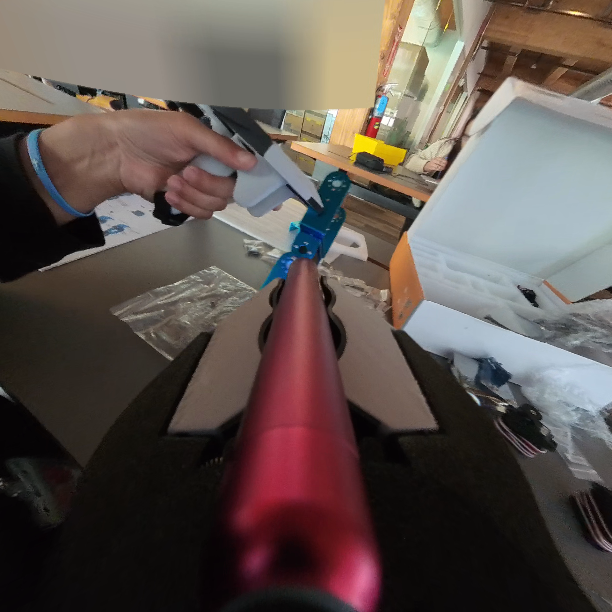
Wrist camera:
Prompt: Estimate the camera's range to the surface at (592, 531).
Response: I'd estimate 9.7in.

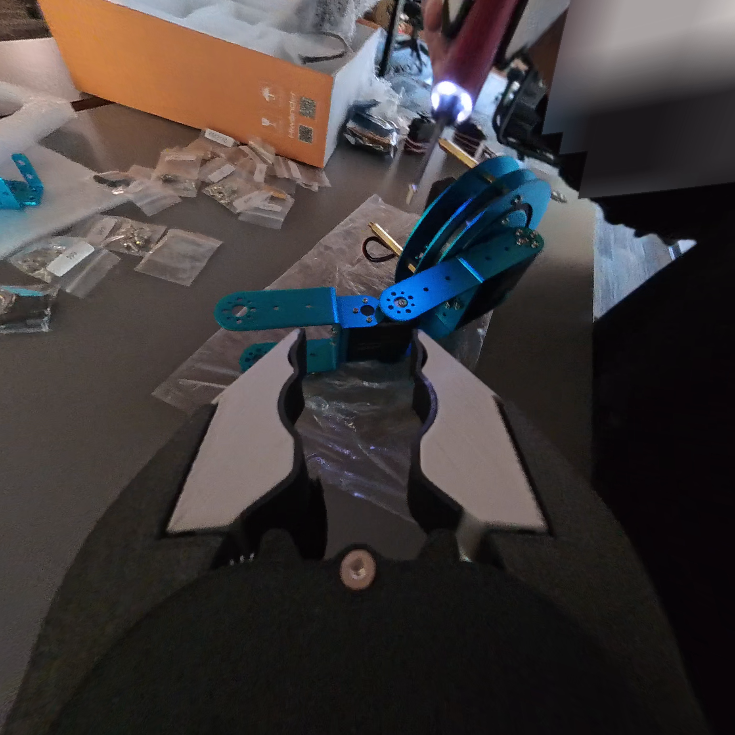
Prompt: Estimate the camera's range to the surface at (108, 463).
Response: I'd estimate 6.4in.

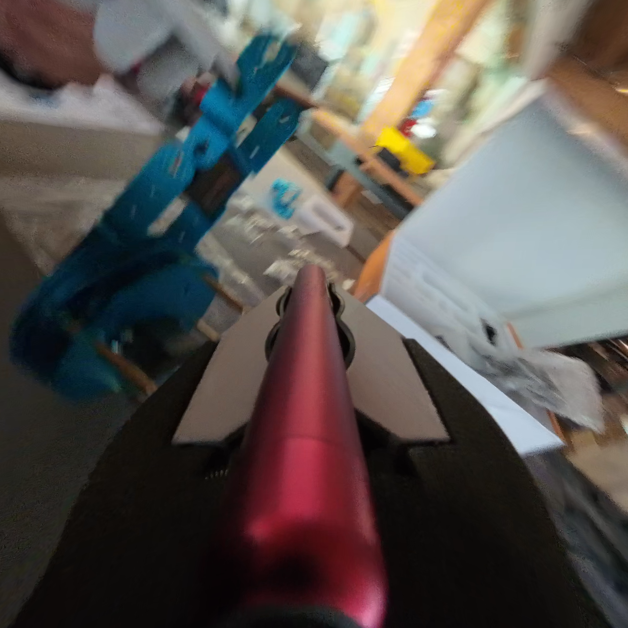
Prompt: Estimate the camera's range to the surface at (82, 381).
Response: I'd estimate 5.6in.

